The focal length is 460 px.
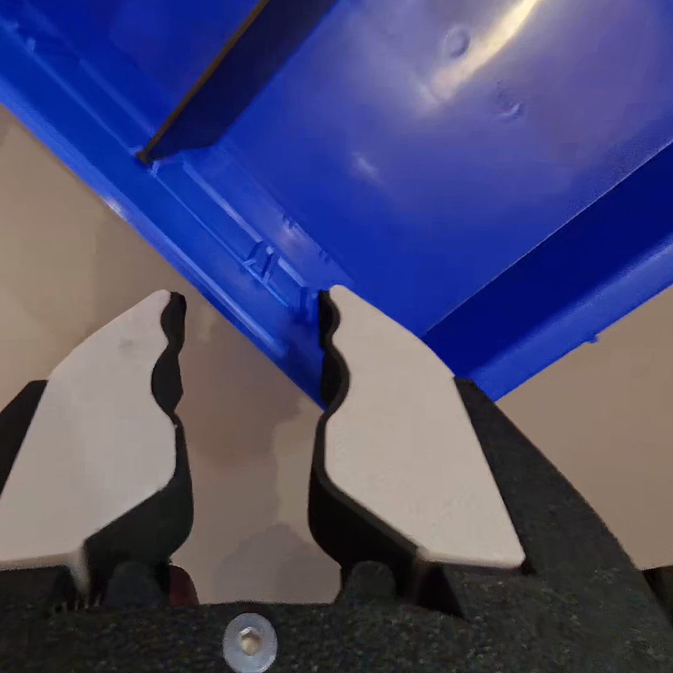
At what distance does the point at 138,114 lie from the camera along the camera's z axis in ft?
0.486

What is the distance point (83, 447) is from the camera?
0.071 meters

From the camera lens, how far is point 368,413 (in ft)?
0.285

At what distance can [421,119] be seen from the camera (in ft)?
0.643

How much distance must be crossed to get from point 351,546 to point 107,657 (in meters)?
0.038

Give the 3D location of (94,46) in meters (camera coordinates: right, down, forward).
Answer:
(-0.090, -0.107, 0.156)

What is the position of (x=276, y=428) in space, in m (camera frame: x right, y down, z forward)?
(-0.036, 0.051, 0.253)

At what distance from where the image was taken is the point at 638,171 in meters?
0.206

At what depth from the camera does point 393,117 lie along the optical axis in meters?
0.194

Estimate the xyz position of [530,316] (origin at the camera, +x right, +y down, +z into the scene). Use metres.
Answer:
(0.069, -0.008, 0.192)

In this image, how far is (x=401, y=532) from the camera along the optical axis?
0.222ft

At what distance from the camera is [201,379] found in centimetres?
24.0

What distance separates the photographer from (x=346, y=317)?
0.371 feet
